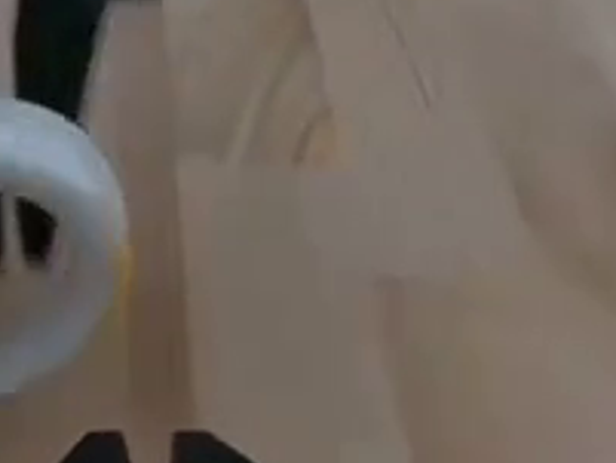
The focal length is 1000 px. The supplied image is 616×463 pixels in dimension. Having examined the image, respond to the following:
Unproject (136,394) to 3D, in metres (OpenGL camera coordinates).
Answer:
(-0.036, -0.034, -0.205)

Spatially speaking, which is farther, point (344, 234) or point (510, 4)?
point (510, 4)

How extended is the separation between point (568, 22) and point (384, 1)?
64mm

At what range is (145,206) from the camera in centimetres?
24.4

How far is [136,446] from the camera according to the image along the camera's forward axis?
0.20m

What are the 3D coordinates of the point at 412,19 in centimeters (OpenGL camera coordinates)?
(3.0, 6.6, -33.6)

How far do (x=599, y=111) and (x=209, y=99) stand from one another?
122mm

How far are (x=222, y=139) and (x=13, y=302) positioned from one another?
0.08 m

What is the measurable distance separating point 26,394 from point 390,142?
0.14 m

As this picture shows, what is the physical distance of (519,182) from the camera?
294mm

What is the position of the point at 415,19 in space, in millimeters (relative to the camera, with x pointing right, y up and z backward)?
(31, 66, -336)

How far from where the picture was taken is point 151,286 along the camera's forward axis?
226 millimetres

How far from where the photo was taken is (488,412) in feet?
0.77

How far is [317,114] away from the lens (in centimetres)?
28.8

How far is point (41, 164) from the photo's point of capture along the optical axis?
126 mm

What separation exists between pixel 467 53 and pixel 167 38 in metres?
0.10

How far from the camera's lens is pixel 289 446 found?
0.21 m

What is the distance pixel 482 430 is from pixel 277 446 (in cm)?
4.8

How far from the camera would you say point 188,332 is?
22.1cm
